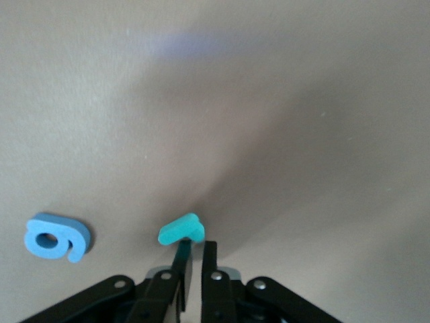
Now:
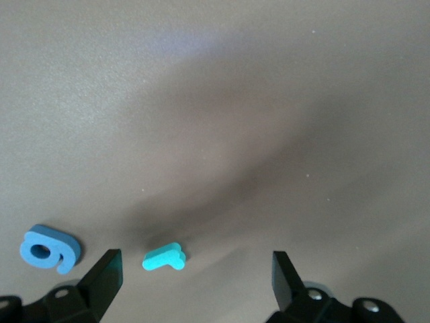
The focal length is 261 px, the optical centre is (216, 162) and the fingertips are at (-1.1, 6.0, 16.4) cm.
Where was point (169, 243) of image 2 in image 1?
[184, 214]
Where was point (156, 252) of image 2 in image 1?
[173, 224]
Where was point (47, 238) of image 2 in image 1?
[51, 225]
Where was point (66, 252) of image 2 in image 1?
[75, 237]
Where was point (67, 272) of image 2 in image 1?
[79, 260]
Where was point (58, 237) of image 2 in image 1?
[64, 222]
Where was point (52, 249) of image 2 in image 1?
[59, 236]
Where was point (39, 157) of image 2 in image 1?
[35, 148]
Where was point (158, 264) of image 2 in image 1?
[176, 237]
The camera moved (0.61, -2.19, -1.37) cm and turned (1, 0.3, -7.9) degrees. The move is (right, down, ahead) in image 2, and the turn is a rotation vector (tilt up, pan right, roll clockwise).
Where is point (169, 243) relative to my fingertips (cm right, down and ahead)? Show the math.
Same point in image 1: (184, 214)
Lens distortion: small
With the camera's turn undone = (184, 214) rotated by (-1, -0.3, 7.9) degrees = (175, 214)
Disparity in y = 214 - 243 = -29 px
Pixels from centre = 214 - 162 = 52 px
Depth = (focal length × move down - pixels from centre × move ahead) / disparity = (261 × (-2.19) - 52 × (-1.37)) / (-29) = (-571.59 - (-71.24)) / (-29) = -500.35 / (-29) = 17.3 cm
Right of the camera = (x - centre x) × depth / focal length = (169 - 216) × 17.3 / 261 = -3.1 cm
Down from the camera = (y - centre y) × depth / focal length = (243 - 162) × 17.3 / 261 = 5.4 cm
From the fingertips = (right, down, depth) - fingertips = (-3.1, 5.4, 17.3) - (-1.1, 6.0, 16.4) = (-2.0, -0.6, 0.9) cm
Is that point where the fingertips would close? maybe
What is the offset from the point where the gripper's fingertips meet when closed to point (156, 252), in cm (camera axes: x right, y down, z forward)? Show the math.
Same point in image 1: (173, 224)
Lens distortion: small
With the camera's turn undone = (173, 224) rotated by (-1, -0.3, 7.9) degrees = (163, 222)
Disparity in y = 222 - 252 = -30 px
Pixels from centre = 222 - 162 = 60 px
Depth = (focal length × move down - pixels from centre × move ahead) / disparity = (261 × (-2.19) - 60 × (-1.37)) / (-30) = (-571.59 - (-82.2)) / (-30) = -489.39 / (-30) = 16.3 cm
Right of the camera = (x - centre x) × depth / focal length = (156 - 216) × 16.3 / 261 = -3.7 cm
Down from the camera = (y - centre y) × depth / focal length = (252 - 162) × 16.3 / 261 = 5.6 cm
From the fingertips = (right, down, depth) - fingertips = (-3.7, 5.6, 16.3) - (-1.1, 6.0, 16.4) = (-2.6, -0.4, -0.1) cm
Is that point where the fingertips would close? maybe
